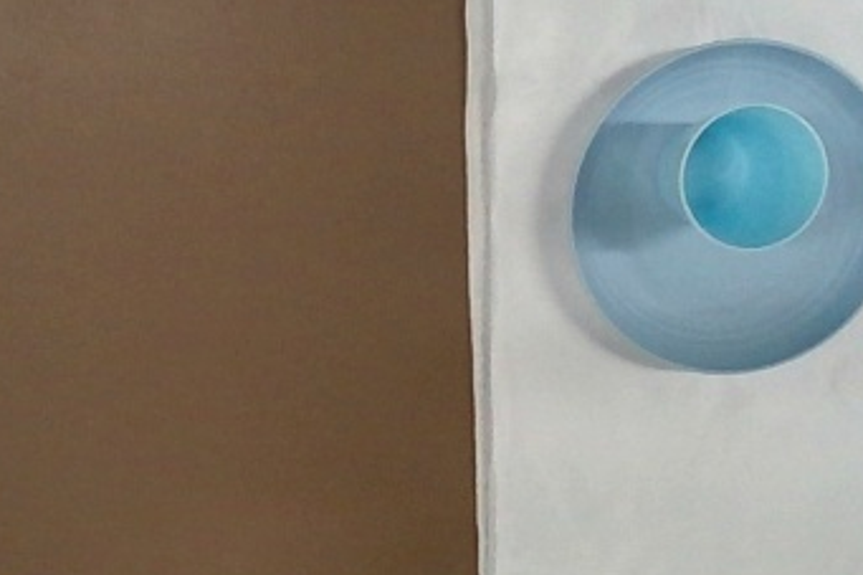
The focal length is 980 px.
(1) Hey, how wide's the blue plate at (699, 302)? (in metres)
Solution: ~0.201 m
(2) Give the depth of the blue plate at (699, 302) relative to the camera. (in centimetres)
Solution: ~60.6 cm
